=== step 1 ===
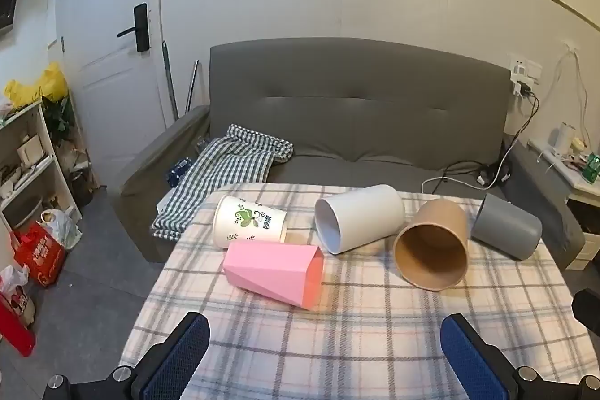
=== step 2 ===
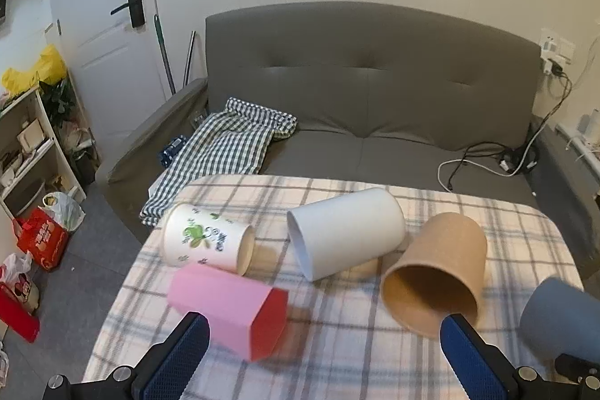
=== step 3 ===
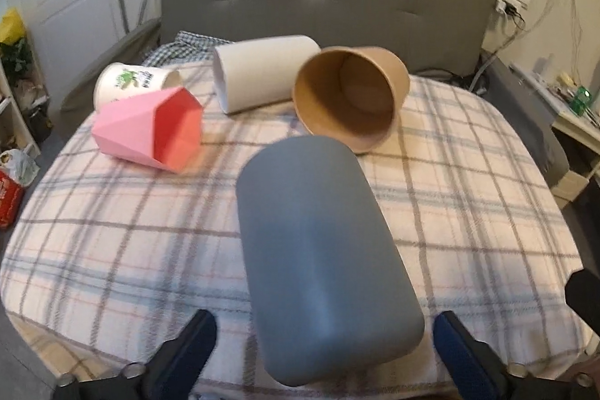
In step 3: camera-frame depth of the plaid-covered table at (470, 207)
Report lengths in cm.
20.7 centimeters.

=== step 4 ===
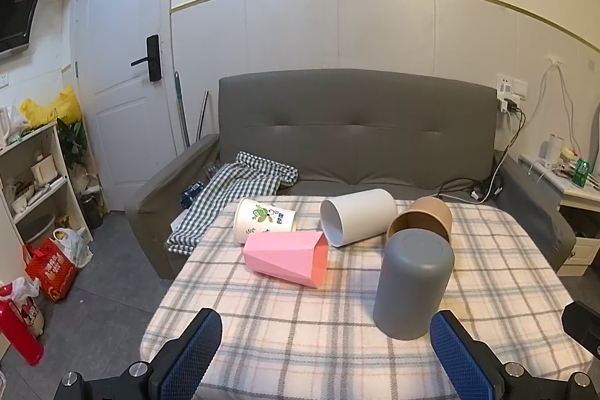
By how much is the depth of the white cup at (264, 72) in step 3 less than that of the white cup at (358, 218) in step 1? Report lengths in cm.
10.2 centimeters.

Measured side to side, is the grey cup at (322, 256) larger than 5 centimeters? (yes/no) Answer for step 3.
Yes.

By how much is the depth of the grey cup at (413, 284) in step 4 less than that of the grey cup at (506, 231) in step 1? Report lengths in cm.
9.7 centimeters.

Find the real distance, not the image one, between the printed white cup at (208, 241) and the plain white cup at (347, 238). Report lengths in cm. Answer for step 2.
12.6 centimeters.

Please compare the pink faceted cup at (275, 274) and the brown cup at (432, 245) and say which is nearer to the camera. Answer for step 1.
The pink faceted cup.

